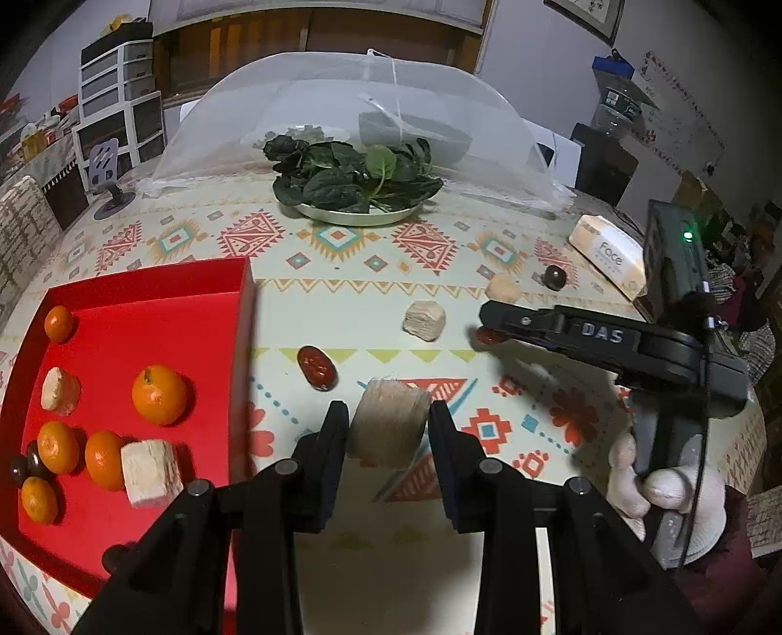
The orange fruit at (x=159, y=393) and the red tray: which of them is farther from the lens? red tray
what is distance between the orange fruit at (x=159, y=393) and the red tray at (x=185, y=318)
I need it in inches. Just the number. 3.3
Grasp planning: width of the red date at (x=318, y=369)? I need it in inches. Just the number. 0.7
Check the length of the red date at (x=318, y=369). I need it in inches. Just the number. 1.2
